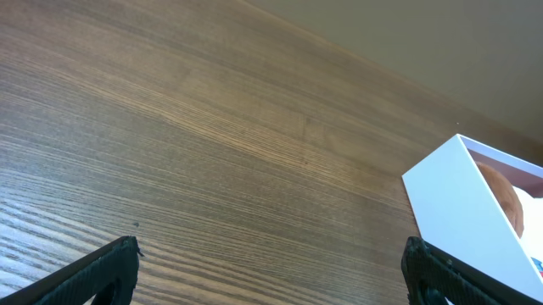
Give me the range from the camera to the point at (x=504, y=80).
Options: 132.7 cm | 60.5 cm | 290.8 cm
60.5 cm

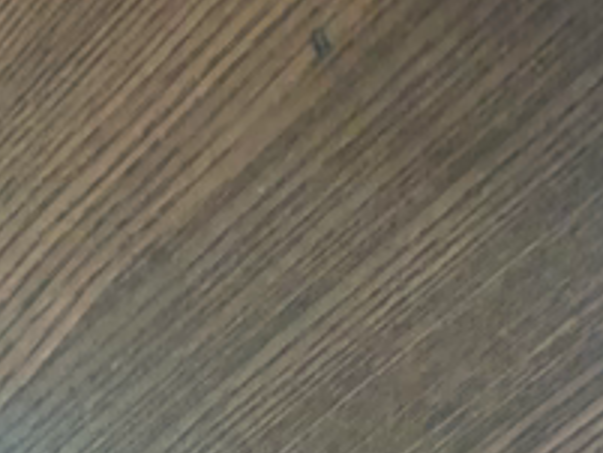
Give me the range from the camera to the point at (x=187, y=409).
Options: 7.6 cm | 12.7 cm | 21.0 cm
21.0 cm

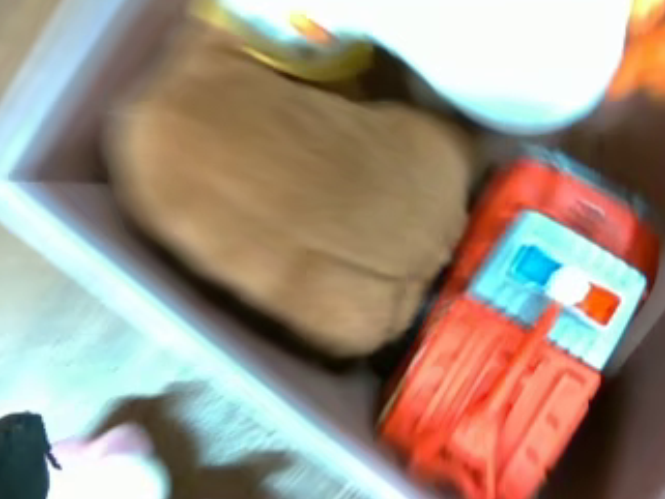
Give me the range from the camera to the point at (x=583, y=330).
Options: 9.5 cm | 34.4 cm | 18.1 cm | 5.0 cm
18.1 cm

